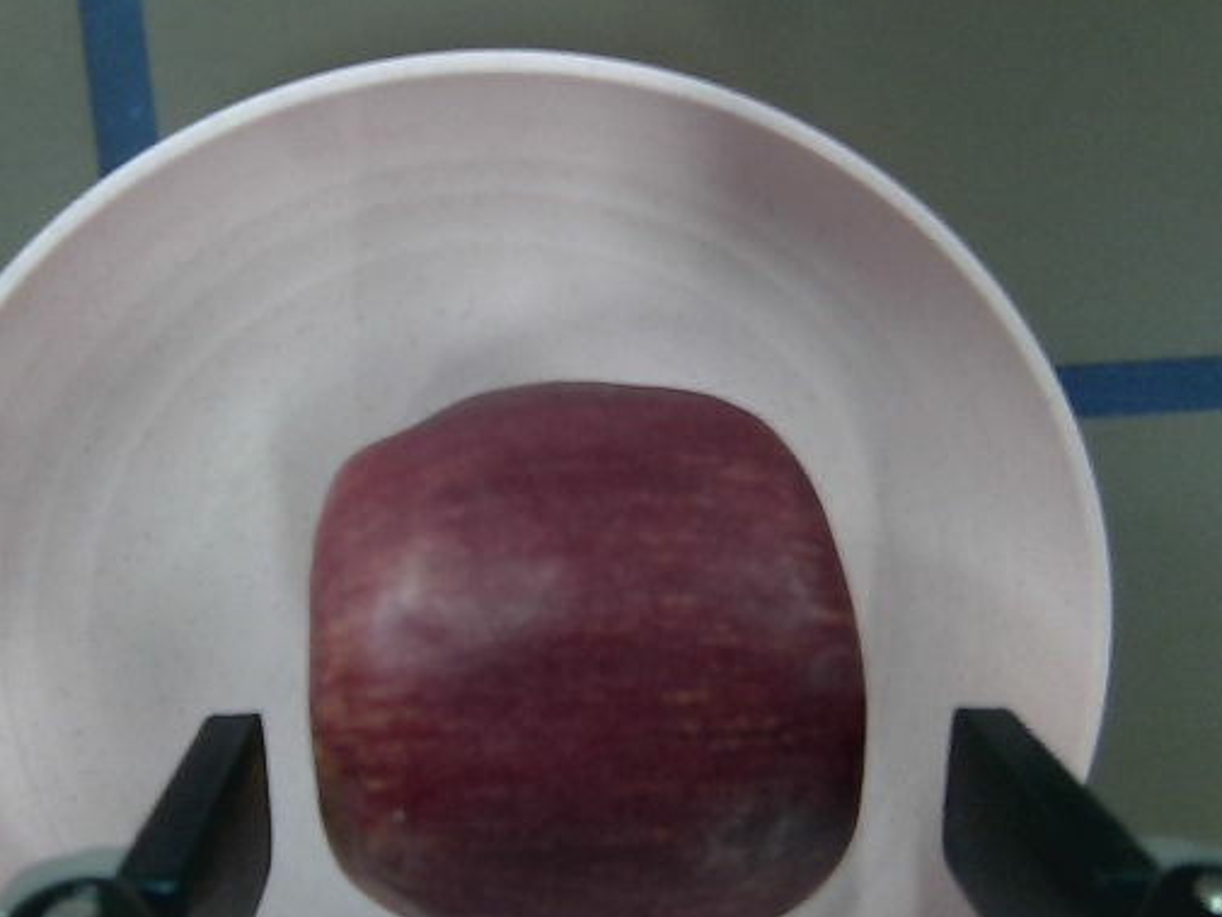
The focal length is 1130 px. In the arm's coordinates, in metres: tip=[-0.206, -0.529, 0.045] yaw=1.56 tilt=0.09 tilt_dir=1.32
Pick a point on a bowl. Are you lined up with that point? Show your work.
Bowl: pixel (376, 243)
Where the gripper would land: (604, 745)
Offset right in the picture ≈ -0.031 m
Offset up in the picture ≈ 0.069 m
Picture right, in the arm's axes = (cos(yaw), sin(yaw)) = (cos(1.56), sin(1.56)) = (0.011, 1.000)
Picture up, in the arm's axes = (-sin(yaw), cos(yaw)) = (-1.000, 0.011)
Move = offset right × picture right + offset up × picture up = -0.031 × (0.011, 1.000) + 0.069 × (-1.000, 0.011) = (-0.069, -0.030) m
New position = tip + move = (-0.206, -0.529) + (-0.069, -0.030) = (-0.275, -0.559) m
Length of the move = √((-0.069)² + (-0.030)²) = 0.075 m
Lined up (within 0.02 m)? 0.075 ≥ 0.02, so no
